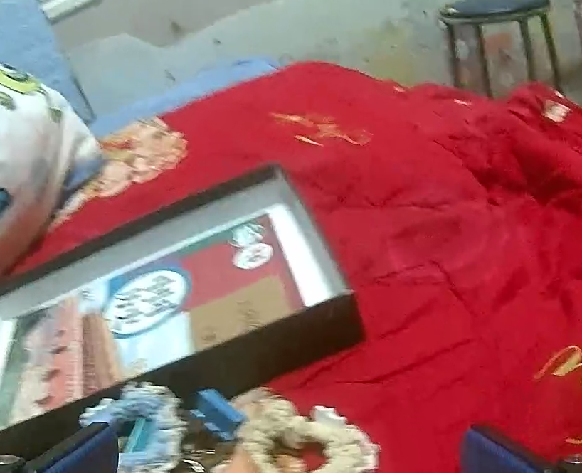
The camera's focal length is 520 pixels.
Prompt: By what amount is the spot at pixel column 173, row 157 deeper than the spot at pixel column 425, row 417, in millimetres?
Response: The extra depth of the spot at pixel column 173, row 157 over the spot at pixel column 425, row 417 is 464 millimetres.

Prompt: For the spot at pixel column 217, row 330 and the spot at pixel column 284, row 35, which is farther from the camera?
Response: Seen from the camera, of the spot at pixel column 217, row 330 and the spot at pixel column 284, row 35 the further one is the spot at pixel column 284, row 35.

Prompt: What is the distance between the camera and the spot at pixel column 405, row 438, in millimetres?
Response: Looking through the camera, the spot at pixel column 405, row 438 is about 237 millimetres away.

